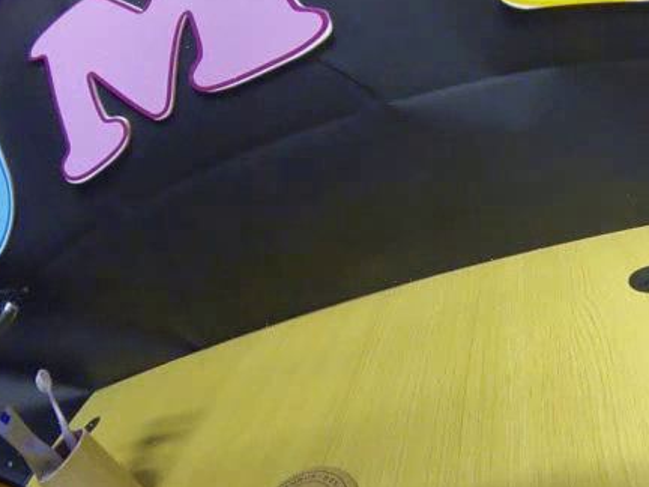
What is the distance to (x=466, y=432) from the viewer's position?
0.282 meters

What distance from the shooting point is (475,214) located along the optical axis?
1.651 feet

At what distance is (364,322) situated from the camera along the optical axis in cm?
53.9

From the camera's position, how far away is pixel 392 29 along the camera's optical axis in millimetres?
425

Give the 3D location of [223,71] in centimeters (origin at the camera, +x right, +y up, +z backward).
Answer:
(-12.4, 20.6, -47.6)

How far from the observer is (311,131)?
1.626ft

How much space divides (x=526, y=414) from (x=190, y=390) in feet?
1.568

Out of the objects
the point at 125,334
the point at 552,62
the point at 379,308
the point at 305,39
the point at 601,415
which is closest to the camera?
the point at 601,415

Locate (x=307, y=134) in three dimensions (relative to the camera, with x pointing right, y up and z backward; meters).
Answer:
(-0.026, 0.128, -0.498)

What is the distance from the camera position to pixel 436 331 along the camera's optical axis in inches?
17.36

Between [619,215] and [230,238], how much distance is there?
448mm

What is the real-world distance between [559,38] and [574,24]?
0.070 ft

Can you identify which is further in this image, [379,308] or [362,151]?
[379,308]

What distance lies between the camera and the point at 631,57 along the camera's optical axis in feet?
1.200

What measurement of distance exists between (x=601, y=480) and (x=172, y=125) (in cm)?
54.3

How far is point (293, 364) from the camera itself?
1.716 feet

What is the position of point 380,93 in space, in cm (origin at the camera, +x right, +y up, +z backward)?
(4.0, 16.7, -45.9)

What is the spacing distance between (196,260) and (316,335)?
0.652 ft

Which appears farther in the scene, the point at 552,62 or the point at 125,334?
the point at 125,334

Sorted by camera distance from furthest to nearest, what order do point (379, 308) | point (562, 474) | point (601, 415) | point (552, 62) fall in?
point (379, 308)
point (552, 62)
point (601, 415)
point (562, 474)

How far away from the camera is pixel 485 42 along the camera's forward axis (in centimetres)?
40.8

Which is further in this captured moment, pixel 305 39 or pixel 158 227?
pixel 158 227

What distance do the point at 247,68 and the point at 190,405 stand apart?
1.419ft
